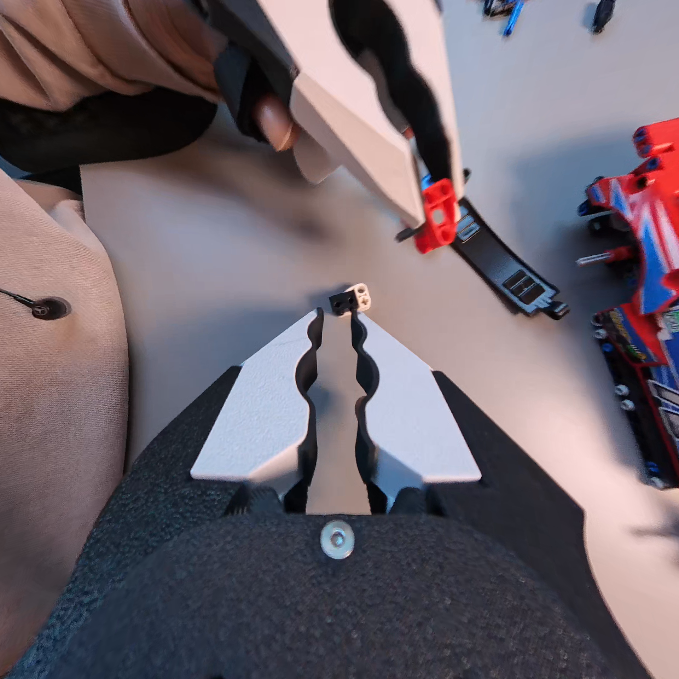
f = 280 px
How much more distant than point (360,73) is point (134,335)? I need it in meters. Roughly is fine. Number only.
0.09
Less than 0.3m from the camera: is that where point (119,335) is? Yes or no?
Yes
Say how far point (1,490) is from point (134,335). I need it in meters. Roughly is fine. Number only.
0.10
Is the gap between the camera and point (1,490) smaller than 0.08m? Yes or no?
No
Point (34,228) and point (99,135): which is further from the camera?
point (99,135)
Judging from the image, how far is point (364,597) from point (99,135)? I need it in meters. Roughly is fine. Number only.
0.30
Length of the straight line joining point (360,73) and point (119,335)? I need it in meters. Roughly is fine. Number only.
0.19
